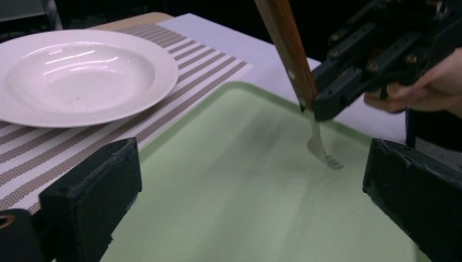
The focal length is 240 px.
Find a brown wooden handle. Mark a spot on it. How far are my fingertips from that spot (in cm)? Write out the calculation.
Where the fingertips would meet: pixel (251, 146), depth ≈ 11.4 cm
Brown wooden handle: pixel (288, 49), depth ≈ 13.2 cm
Forward = object depth - fingertip depth = 13.2 - 11.4 = 1.8 cm
Right of the fingertips ≈ 2.2 cm
Down from the fingertips ≈ -5.3 cm
Straight-line distance = √(forward² + right² + down²) = √(1.8² + 2.2² + (-5.3)²) = 6.0 cm
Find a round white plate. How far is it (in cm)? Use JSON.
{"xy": [84, 78], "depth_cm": 30.4}
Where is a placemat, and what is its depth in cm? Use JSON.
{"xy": [40, 151], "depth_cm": 22.2}
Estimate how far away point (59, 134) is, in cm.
23.9
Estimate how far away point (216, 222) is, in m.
0.200
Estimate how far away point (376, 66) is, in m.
0.157
